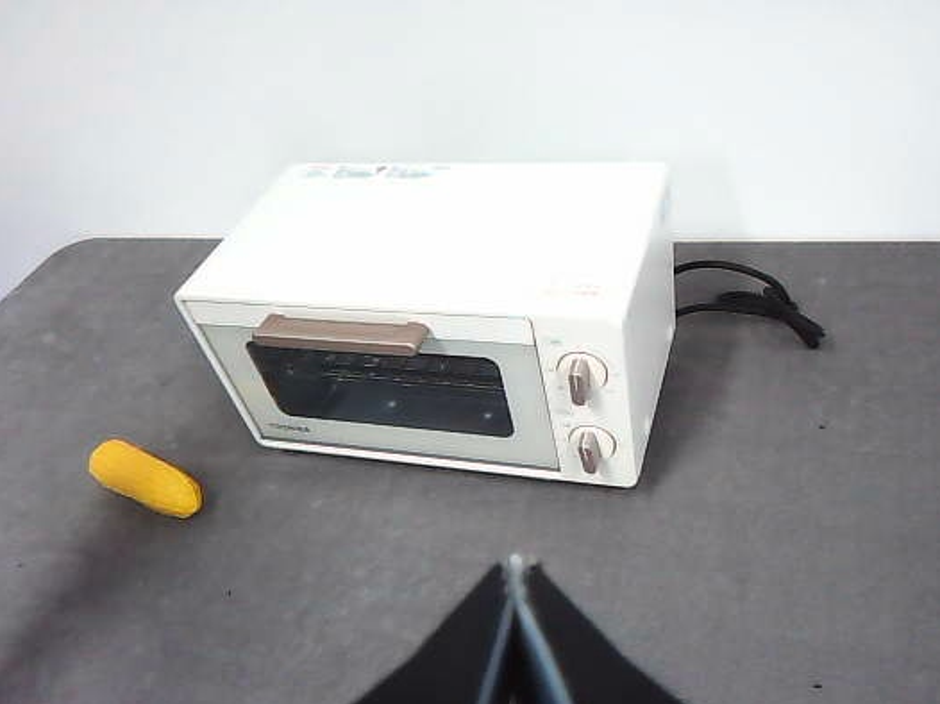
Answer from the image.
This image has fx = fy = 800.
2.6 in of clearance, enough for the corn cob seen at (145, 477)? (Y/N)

Y.

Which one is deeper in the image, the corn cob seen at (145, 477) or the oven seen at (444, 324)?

corn cob

